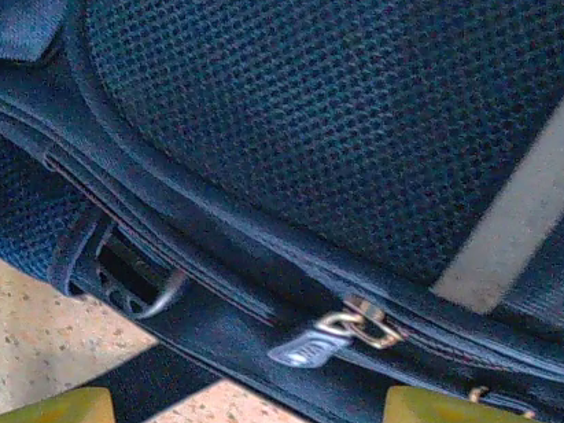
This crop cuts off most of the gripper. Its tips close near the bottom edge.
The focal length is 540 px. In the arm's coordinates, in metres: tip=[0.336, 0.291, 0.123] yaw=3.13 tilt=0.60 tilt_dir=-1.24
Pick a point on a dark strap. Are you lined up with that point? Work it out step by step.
Dark strap: at (151, 379)
Spot straight below the gripper: (290, 368)
Gap right in the image: about -0.064 m
Gap up in the image: about -0.018 m
Image right, in the arm's axes = (cos(yaw), sin(yaw)) = (cos(3.13), sin(3.13)) = (-1.000, 0.012)
Image up, in the arm's axes = (-sin(yaw), cos(yaw)) = (-0.012, -1.000)
Move = gap right * image right + gap up * image up = -0.064 * (-1.000, 0.012) + (-0.018) * (-0.012, -1.000) = (0.064, 0.017) m
Goal = tip + move = (0.336, 0.291) + (0.064, 0.017) = (0.400, 0.308) m
Length of the move = sqrt(0.064^2 + 0.017^2) = 0.066 m
Lined up (within 0.02 m)? 0.066 >= 0.02, so no
